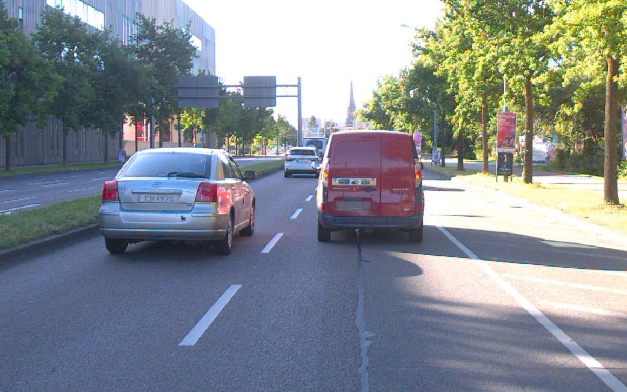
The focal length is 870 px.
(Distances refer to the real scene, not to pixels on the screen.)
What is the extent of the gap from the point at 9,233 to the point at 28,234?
375 millimetres

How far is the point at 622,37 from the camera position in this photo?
16096mm

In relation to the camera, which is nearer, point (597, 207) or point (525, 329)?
point (525, 329)

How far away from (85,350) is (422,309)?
3.19 m

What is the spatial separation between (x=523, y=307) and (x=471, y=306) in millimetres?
502

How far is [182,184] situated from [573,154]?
43.5 m

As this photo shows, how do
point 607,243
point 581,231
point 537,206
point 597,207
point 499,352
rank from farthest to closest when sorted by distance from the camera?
point 537,206 > point 597,207 > point 581,231 > point 607,243 > point 499,352

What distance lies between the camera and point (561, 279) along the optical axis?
10314 millimetres

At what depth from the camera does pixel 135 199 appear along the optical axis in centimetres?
1105

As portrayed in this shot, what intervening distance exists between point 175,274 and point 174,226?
0.71 metres

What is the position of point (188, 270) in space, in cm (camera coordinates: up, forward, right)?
(-86, 1089, -152)

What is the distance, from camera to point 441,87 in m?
50.1

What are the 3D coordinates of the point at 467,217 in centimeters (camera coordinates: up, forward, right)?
(-45, 1930, 342)

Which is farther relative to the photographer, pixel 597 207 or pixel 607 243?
pixel 597 207

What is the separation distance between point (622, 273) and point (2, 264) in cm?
768

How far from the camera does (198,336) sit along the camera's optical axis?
7.18 metres

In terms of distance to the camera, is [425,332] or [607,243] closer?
[425,332]

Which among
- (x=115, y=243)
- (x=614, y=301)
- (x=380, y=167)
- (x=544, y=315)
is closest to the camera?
(x=544, y=315)

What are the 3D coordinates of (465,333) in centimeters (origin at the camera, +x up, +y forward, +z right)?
(-110, 731, 127)

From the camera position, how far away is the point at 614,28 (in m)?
16.5

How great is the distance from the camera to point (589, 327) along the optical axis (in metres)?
7.49

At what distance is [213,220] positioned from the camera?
445 inches

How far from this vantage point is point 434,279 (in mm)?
10294
